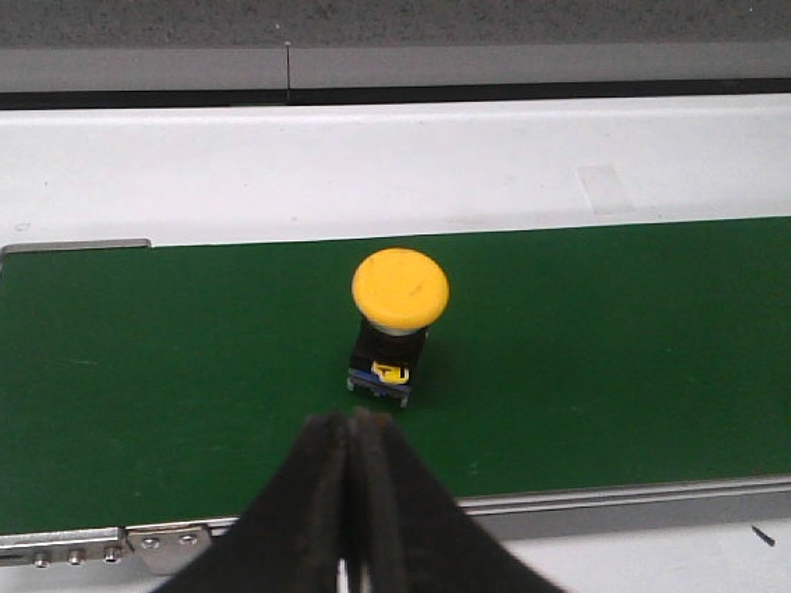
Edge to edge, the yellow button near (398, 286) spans 1.5 inches.
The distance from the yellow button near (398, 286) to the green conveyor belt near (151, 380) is 5.2 inches.
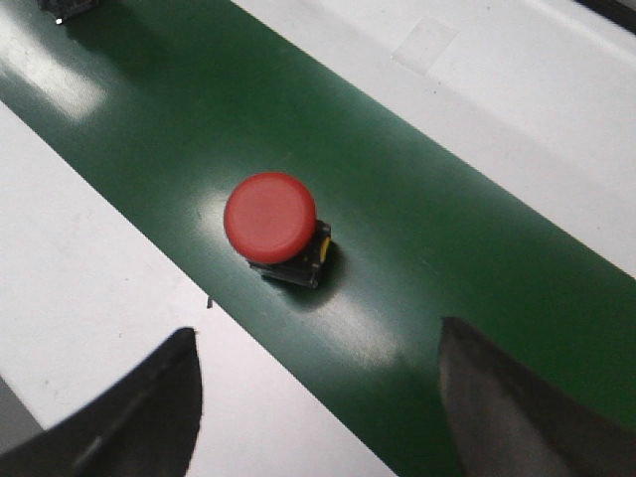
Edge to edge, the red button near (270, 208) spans 1.5 inches.
